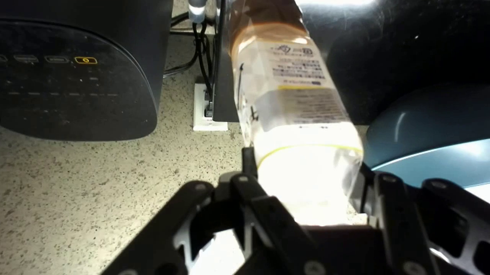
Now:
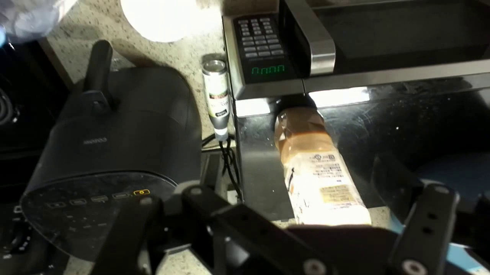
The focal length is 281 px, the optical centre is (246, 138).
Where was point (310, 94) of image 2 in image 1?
out of view
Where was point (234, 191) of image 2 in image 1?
[203, 85]
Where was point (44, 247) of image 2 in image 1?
out of view
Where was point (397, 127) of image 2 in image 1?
[416, 36]
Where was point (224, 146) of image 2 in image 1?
[198, 30]
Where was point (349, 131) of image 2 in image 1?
[363, 30]
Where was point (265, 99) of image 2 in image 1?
out of view
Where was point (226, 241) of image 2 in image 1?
on the gripper
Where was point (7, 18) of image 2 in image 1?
out of view
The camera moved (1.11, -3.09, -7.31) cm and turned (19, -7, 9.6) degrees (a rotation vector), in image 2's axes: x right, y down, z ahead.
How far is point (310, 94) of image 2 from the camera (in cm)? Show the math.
In image 1: out of view, so can't triangulate
Depth: about 35.0 cm
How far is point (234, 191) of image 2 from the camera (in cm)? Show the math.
In image 1: (203, 85)
Lens distortion: small
Without the rotation = (203, 85) rotated by (-19, 7, -9.6) degrees = (238, 184)
Shift in y = 184 - 191 = -7 px, too small to triangulate
Depth: about 69.2 cm
